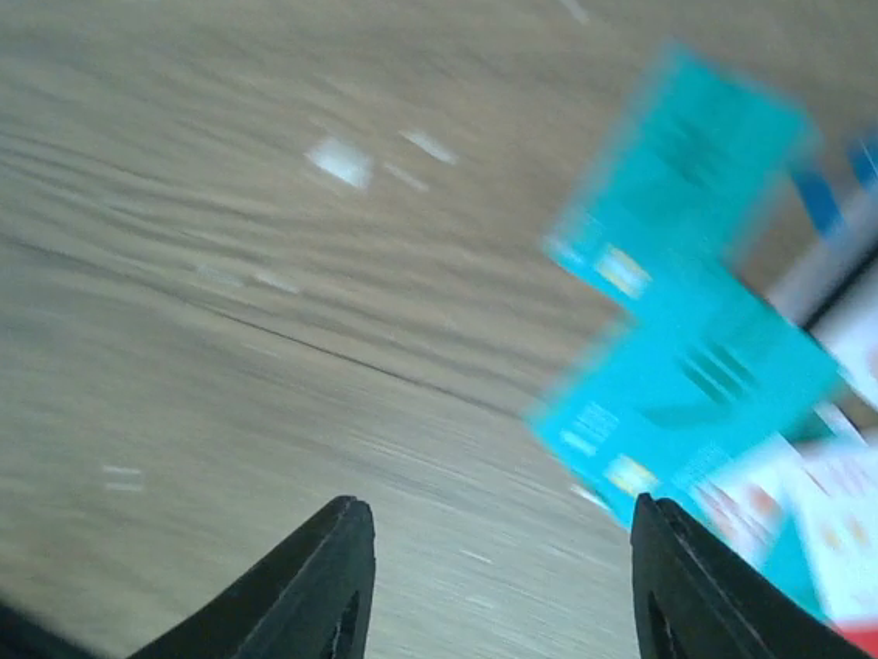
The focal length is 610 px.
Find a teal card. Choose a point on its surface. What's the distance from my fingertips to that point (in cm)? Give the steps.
Where the fingertips would meet: pixel (503, 534), depth ≈ 9.5 cm
Teal card: pixel (705, 141), depth ≈ 21.4 cm
Ahead = object depth − fingertip depth = 21.4 − 9.5 = 11.9 cm
Right of the fingertips ≈ 7.3 cm
Down from the fingertips ≈ -9.6 cm
Total distance = √(ahead² + right² + down²) = √(11.9² + 7.3² + (-9.6)²) = 16.9 cm
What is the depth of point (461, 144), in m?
0.24
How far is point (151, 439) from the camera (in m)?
0.29
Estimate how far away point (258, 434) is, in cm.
27.2
